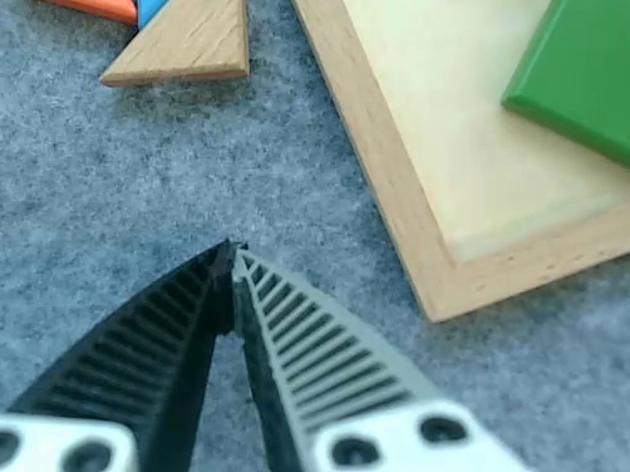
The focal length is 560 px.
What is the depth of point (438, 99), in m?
0.128
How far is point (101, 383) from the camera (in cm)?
8.6
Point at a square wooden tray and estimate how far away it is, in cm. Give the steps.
Location: (419, 13)
Edges: (336, 102), (540, 17)
Apparent span = √((540 - 336)² + (102 - 17)²) = 221 px
Real span ≈ 5.0 cm
Distance from the camera = focal length × real span / apparent span = 560 × 5.0 / 221 = 12.7 cm
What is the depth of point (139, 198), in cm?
13.6
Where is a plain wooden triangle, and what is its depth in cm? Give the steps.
Location: (196, 38)
Edges: (168, 2), (247, 73)
Apparent span = √((247 - 168)² + (73 - 2)²) = 106 px
Real span ≈ 2.4 cm
Distance from the camera = focal length × real span / apparent span = 560 × 2.4 / 106 = 12.7 cm
